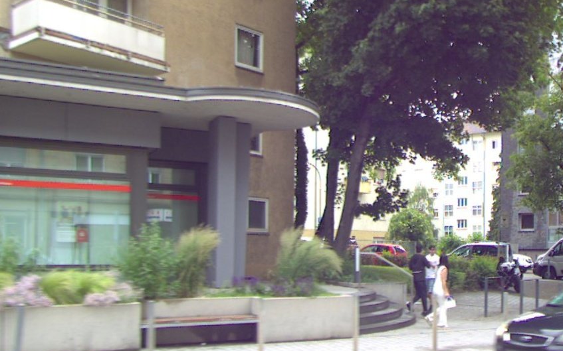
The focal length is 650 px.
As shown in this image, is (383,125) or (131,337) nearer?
(131,337)

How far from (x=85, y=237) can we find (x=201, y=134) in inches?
158

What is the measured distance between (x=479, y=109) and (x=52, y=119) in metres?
13.3

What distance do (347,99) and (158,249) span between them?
1088cm

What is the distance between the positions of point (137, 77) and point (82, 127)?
5.19 feet

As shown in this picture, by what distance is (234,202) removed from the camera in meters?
16.1

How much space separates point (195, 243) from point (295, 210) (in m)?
14.3

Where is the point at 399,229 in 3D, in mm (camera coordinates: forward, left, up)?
(51328, -9369, -4115)

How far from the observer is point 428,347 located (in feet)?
33.2

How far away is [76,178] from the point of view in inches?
584

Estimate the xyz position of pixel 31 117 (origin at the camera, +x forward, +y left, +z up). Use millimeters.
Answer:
(14443, 4955, 1078)

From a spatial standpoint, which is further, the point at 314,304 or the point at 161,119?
the point at 161,119

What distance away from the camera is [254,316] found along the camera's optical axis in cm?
1137

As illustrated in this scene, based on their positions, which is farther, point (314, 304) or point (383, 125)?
point (383, 125)

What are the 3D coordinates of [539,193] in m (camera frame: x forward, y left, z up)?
(28.64, -11.79, -0.72)

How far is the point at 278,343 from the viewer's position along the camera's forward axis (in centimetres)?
1072

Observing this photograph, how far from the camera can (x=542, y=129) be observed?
28338 mm

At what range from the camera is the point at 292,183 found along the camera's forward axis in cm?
2397

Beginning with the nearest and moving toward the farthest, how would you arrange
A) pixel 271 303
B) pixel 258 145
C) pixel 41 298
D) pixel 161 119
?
pixel 41 298
pixel 271 303
pixel 161 119
pixel 258 145

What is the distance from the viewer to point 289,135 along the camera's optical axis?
24.0 meters

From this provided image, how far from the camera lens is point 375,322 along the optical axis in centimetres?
1281

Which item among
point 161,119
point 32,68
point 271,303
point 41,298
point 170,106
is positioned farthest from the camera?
point 161,119

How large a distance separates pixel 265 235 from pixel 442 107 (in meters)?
7.65
